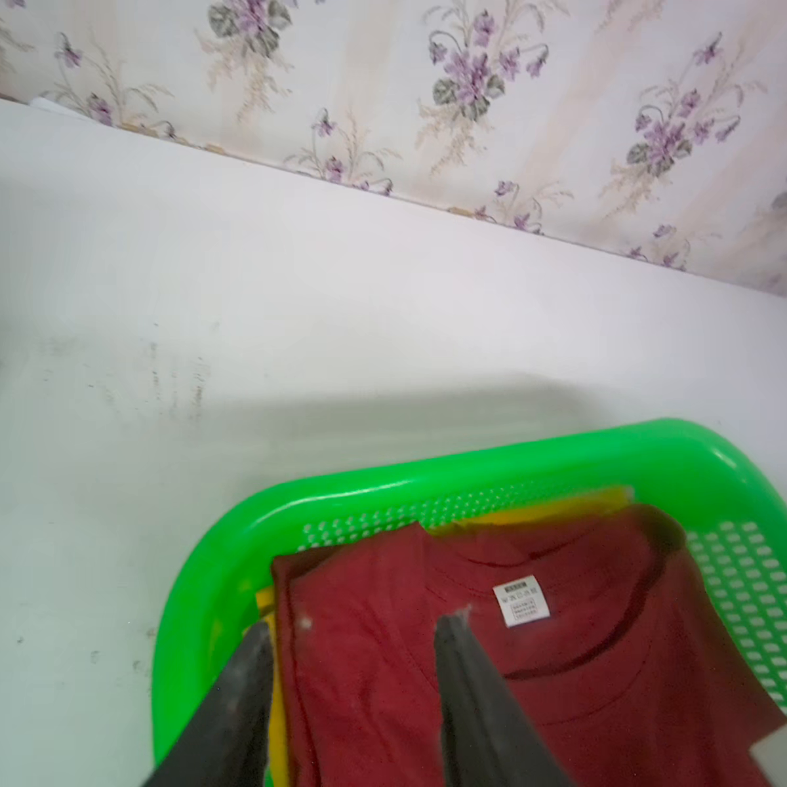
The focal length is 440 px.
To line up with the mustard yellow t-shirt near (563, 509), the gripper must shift right.
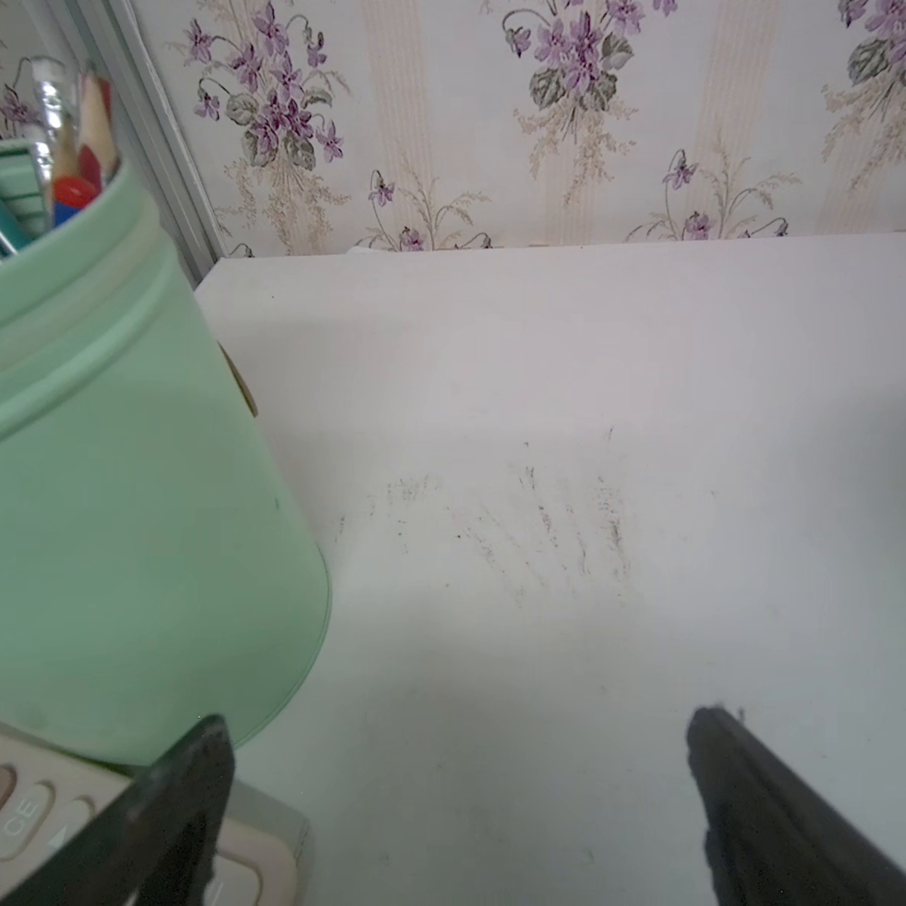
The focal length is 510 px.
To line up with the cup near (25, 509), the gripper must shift left.
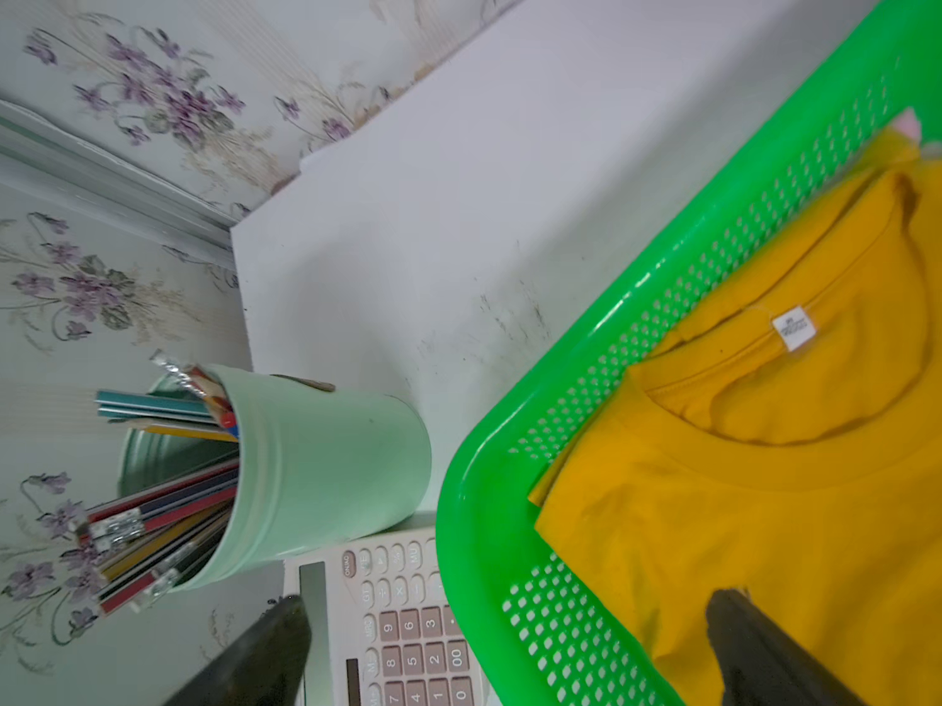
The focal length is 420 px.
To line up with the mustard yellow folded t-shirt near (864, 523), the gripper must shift right.
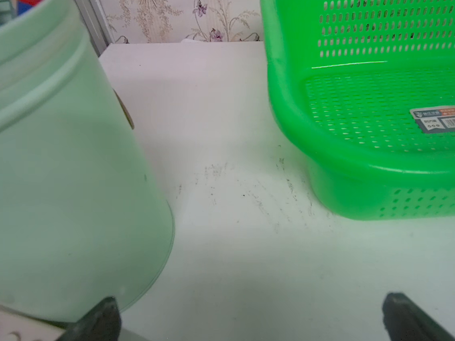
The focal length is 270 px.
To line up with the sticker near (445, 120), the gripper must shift right.
